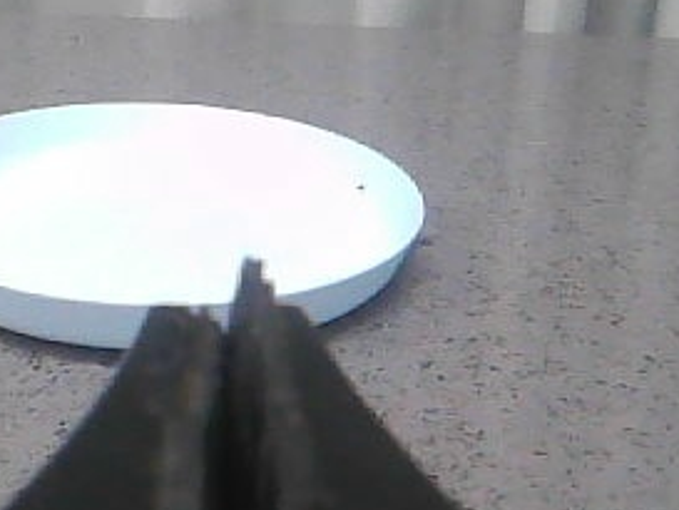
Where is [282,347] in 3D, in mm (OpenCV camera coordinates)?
(-5, 8, 112)

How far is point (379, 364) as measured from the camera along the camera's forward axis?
35.8 cm

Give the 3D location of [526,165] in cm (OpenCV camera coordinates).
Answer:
(8.0, -3.9, 53.1)

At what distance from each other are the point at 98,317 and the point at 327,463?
0.257 m

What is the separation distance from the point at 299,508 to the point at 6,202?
377mm

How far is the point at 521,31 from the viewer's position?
0.776 meters

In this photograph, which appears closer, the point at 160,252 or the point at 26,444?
the point at 26,444

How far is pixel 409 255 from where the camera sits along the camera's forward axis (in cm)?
43.3

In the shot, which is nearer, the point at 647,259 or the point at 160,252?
the point at 160,252

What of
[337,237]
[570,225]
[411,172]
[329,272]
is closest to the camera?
[329,272]

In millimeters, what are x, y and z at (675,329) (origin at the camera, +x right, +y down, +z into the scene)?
(102, 22, 393)

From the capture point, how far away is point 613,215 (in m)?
0.484

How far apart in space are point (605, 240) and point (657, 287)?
1.63 inches

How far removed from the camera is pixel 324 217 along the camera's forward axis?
1.481 ft

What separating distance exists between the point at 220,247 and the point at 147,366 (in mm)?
317

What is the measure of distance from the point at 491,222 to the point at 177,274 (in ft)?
0.431

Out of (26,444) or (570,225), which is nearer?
(26,444)

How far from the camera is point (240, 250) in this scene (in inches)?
16.58

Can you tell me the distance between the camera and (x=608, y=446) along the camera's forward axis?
328 mm

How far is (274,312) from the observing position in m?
0.121

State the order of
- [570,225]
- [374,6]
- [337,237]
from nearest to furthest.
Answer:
[337,237], [570,225], [374,6]

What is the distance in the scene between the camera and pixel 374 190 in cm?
45.5

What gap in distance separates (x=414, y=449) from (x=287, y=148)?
0.194m
